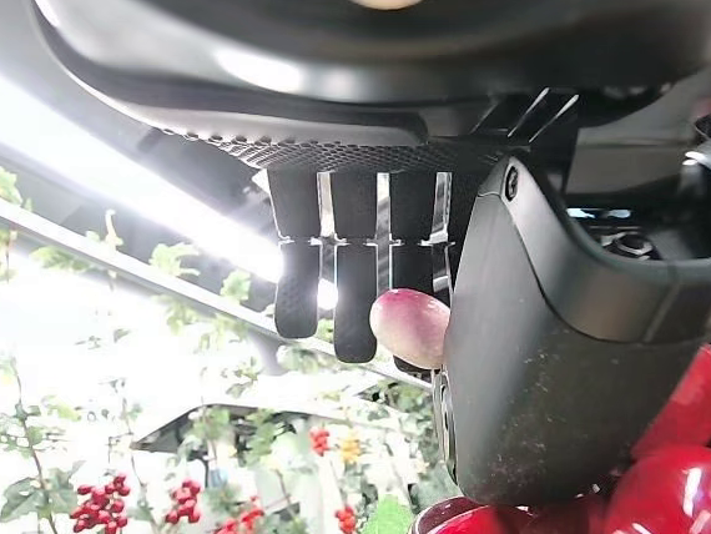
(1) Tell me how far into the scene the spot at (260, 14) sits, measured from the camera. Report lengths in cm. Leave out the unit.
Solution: 4.8
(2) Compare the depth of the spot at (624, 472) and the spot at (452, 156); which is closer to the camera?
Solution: spot at (624, 472)
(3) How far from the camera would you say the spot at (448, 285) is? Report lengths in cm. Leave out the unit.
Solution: 14.8
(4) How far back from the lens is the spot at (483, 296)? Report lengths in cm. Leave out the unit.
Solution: 7.0
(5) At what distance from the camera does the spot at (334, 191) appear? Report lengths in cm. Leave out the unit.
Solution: 15.1
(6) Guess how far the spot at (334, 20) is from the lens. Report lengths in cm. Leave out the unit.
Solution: 4.8
